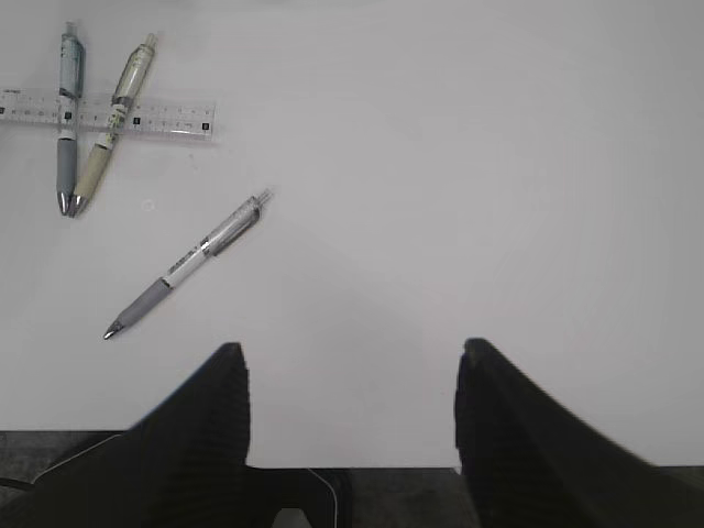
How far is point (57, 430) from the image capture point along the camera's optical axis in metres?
0.367

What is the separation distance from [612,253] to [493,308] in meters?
0.093

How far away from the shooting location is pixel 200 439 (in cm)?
8.6

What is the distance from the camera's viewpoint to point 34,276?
1.261 ft

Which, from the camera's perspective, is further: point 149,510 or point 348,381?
point 348,381

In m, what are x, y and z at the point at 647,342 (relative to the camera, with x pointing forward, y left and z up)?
(0.374, -0.201, -0.069)

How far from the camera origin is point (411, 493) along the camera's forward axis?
1.138 m

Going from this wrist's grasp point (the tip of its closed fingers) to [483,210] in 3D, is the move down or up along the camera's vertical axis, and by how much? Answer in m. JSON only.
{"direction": "up", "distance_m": 0.049}

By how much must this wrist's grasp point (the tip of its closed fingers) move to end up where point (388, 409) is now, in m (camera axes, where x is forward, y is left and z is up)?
(0.246, -0.025, -0.088)

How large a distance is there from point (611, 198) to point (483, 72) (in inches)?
5.18

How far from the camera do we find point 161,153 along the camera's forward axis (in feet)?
1.311

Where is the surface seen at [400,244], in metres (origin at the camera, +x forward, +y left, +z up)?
(0.387, -0.034, -0.001)

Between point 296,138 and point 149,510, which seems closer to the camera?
point 149,510

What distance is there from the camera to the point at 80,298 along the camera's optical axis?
0.381 meters

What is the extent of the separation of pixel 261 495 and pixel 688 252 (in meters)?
0.872

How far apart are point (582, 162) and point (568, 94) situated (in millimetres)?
53

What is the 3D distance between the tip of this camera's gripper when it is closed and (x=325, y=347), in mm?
259

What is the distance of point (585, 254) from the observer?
385 millimetres

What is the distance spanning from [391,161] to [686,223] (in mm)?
215

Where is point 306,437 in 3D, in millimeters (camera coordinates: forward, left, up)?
(365, 32, -131)

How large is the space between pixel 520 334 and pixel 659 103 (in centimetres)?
20.2

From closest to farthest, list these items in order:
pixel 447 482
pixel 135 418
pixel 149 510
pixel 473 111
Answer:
1. pixel 149 510
2. pixel 135 418
3. pixel 473 111
4. pixel 447 482

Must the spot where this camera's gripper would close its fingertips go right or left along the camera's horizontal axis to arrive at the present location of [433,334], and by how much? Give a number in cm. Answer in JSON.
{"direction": "right", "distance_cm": 5.7}

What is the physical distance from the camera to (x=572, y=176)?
15.52 inches

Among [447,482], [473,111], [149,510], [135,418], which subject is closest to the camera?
[149,510]

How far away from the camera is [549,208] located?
39.0cm

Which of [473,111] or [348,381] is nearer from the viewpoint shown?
[348,381]
